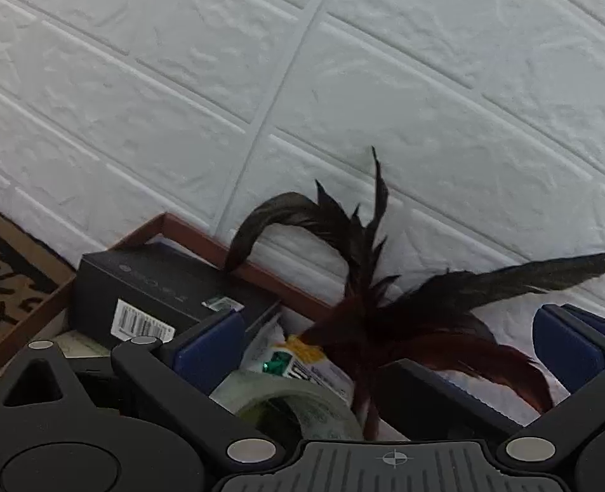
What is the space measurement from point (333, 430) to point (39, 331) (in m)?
0.162

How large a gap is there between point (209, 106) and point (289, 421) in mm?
194

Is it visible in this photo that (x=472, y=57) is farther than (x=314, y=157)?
No

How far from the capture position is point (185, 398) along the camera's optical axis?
82mm

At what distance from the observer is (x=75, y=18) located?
0.922ft

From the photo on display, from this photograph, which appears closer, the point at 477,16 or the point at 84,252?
the point at 477,16

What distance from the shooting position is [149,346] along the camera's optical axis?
105 millimetres

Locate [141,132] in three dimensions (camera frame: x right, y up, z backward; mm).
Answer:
(-114, 75, -311)

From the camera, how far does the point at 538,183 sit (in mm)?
262

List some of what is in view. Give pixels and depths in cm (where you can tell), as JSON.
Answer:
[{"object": "brown-rimmed tray", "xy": [195, 232], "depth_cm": 33.0}, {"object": "black box", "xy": [163, 296], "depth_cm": 24.6}, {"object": "clear tape roll", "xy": [296, 404]}]

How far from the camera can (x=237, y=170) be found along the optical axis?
1.008 feet

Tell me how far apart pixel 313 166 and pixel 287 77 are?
0.058 meters

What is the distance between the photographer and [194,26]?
266 millimetres

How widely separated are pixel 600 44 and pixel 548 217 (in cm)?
11.4

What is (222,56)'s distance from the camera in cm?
27.1

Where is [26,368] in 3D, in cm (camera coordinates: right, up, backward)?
(-6.0, -2.7, -8.6)

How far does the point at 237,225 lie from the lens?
328mm

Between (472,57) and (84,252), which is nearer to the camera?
(472,57)
